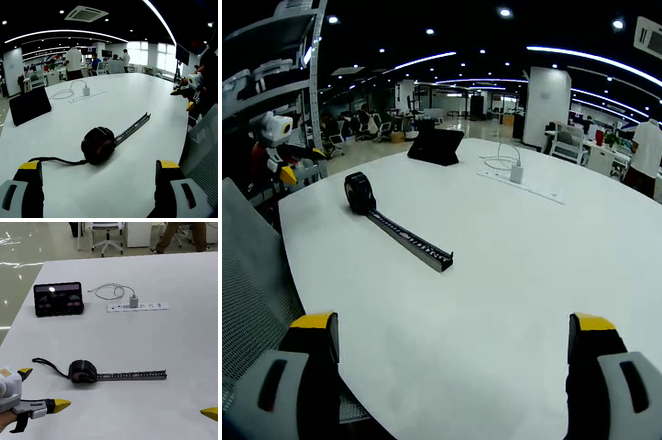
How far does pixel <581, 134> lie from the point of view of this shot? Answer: roughly 2.18 m
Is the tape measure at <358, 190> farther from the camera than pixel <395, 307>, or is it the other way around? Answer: the tape measure at <358, 190>
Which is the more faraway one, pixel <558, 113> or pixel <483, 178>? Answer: pixel <558, 113>
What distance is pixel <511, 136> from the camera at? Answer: roughly 4.92 m
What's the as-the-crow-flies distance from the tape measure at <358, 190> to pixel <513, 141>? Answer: roughly 5.13 m
